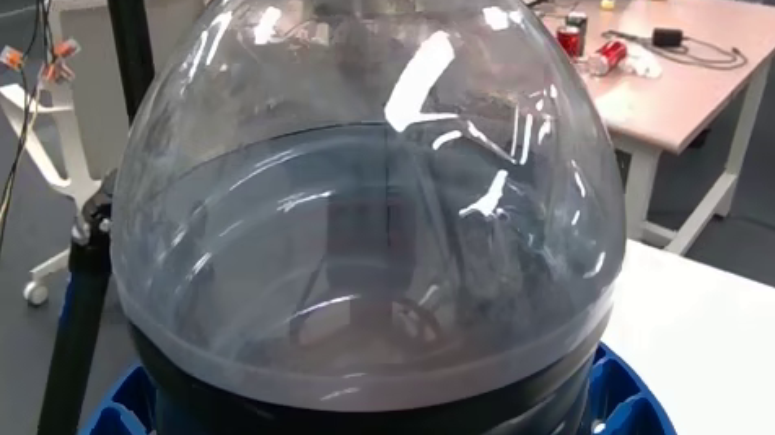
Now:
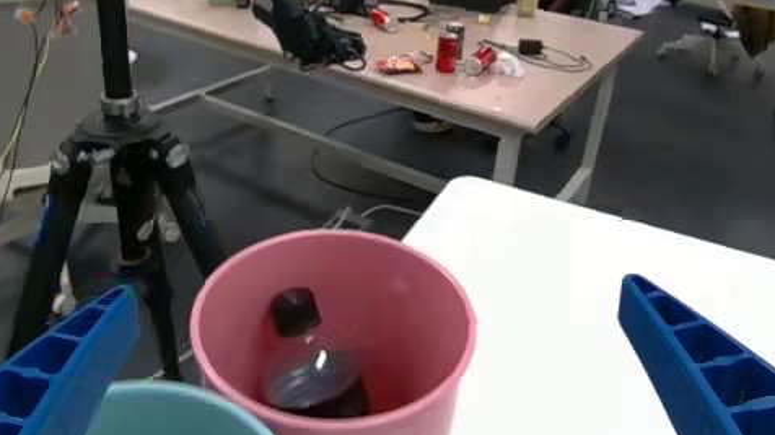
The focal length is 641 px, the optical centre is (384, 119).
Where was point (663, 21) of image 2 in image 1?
out of view
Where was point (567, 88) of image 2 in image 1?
[717, 92]
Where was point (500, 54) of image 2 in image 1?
[631, 49]
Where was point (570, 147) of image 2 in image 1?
[706, 145]
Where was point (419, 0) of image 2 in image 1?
out of view
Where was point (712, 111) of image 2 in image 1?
out of view
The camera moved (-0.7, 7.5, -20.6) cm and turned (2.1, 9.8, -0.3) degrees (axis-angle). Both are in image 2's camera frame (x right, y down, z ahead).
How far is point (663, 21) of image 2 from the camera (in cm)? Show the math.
In image 1: out of view, so can't triangulate
Depth by eye ~ 548.5 cm
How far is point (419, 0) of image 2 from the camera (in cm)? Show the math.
In image 1: out of view, so can't triangulate
Depth by eye ~ 243.7 cm
